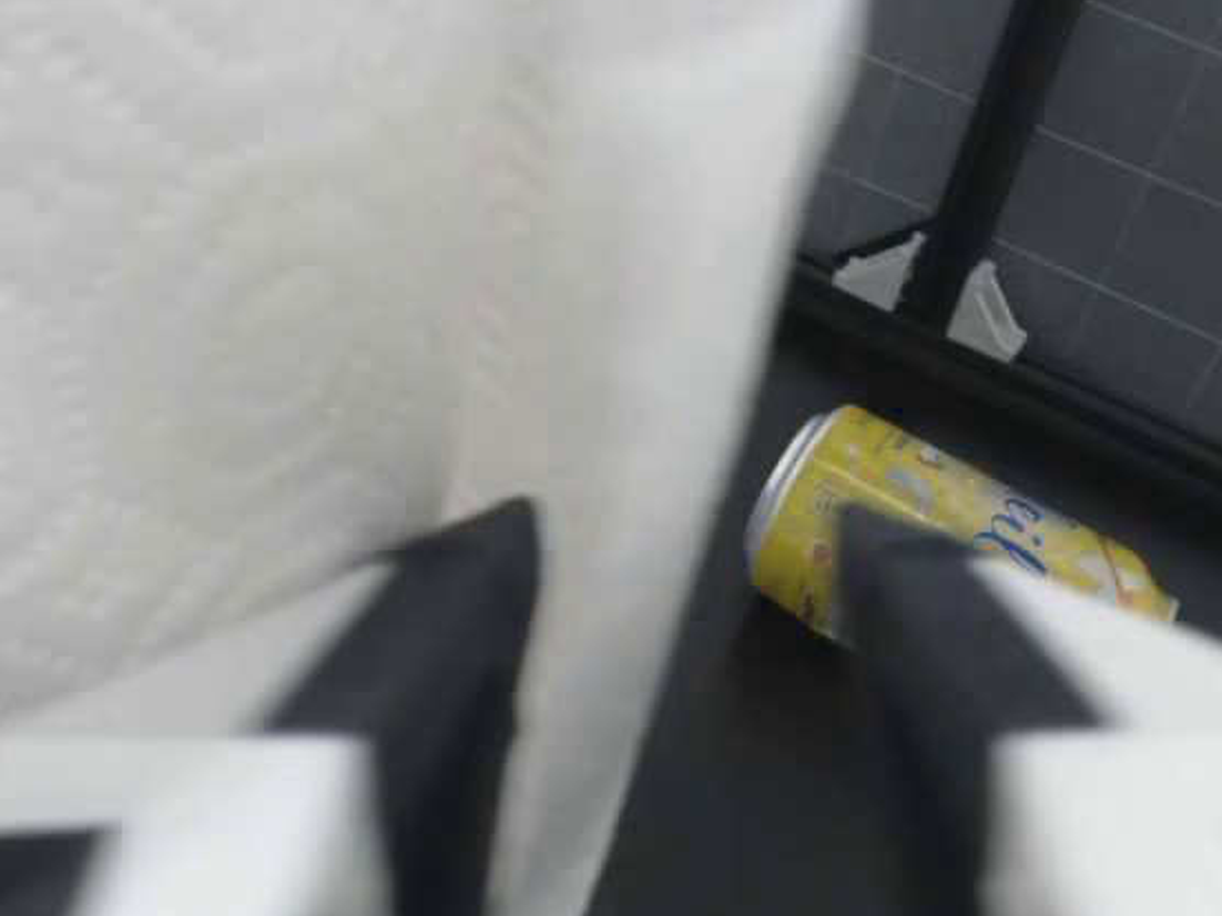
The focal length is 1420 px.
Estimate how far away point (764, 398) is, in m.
0.535
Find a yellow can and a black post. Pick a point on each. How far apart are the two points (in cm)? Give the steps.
Yellow can: pixel (850, 458), depth ≈ 41.8 cm
Black post: pixel (1027, 43), depth ≈ 50.9 cm
Offset across the image ≈ 17.2 cm
Depth offset = 50.9 - 41.8 = 9.1 cm
Straight-line distance = sqrt(offset across the image^2 + depth offset^2) = sqrt(17.2^2 + 9.1^2) = 19.5 cm
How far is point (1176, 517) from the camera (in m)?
0.537
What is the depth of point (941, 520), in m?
0.407
